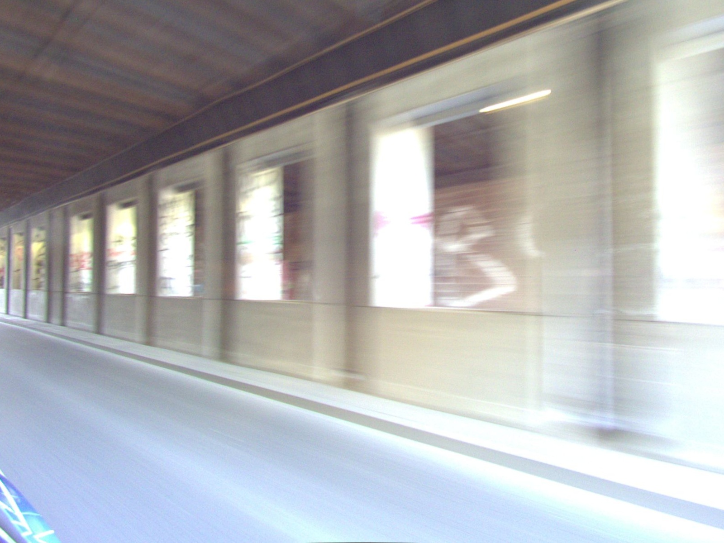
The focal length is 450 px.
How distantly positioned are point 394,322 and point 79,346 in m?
9.45

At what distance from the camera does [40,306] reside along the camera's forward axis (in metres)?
16.0

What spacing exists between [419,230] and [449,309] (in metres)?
1.13

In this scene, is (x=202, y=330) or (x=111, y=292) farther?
(x=111, y=292)

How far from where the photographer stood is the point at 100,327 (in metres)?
12.3

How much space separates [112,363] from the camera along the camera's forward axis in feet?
38.6

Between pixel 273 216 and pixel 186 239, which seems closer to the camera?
pixel 273 216

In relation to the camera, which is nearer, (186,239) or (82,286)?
(186,239)

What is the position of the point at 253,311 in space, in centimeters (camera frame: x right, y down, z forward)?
(-176, 63, 738)

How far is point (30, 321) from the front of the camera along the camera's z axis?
16.9 metres

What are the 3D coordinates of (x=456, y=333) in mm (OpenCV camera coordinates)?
(1021, 645, 4852)

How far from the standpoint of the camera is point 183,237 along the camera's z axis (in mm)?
10060

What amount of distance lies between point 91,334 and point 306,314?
8.97 m

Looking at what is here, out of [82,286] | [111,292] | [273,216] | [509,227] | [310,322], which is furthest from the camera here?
[82,286]

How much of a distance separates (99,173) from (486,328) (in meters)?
11.7

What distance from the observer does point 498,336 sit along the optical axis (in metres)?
4.50

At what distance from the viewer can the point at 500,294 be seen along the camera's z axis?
11.2m

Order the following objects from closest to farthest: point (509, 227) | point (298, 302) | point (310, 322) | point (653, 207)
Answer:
point (653, 207)
point (310, 322)
point (298, 302)
point (509, 227)

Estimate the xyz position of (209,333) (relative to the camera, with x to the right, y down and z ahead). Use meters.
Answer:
(-2.78, 1.10, 8.29)

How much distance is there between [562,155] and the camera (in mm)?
4125

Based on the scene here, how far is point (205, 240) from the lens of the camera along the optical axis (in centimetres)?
844

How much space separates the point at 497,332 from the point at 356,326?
2.02 meters

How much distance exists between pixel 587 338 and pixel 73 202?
50.4 feet
